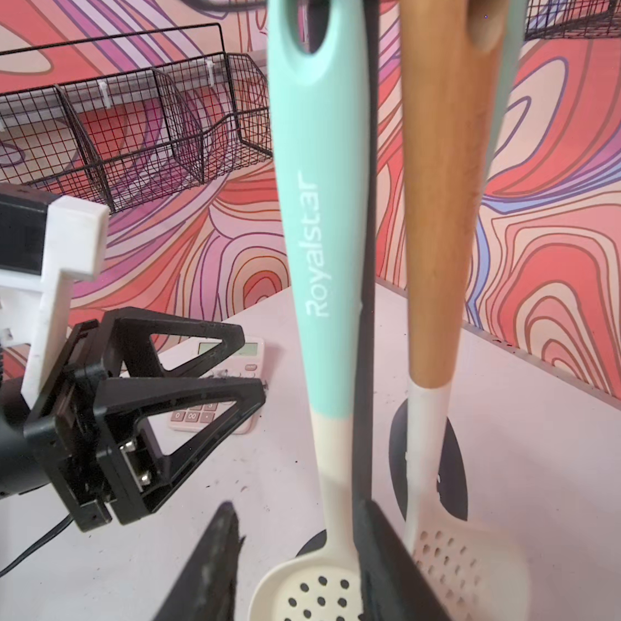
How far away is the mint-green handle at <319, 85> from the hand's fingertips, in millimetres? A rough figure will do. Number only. 92
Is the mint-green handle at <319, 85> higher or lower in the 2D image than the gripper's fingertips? higher
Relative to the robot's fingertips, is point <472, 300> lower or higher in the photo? higher
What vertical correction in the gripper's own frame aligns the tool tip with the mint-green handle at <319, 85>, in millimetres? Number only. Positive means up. 91
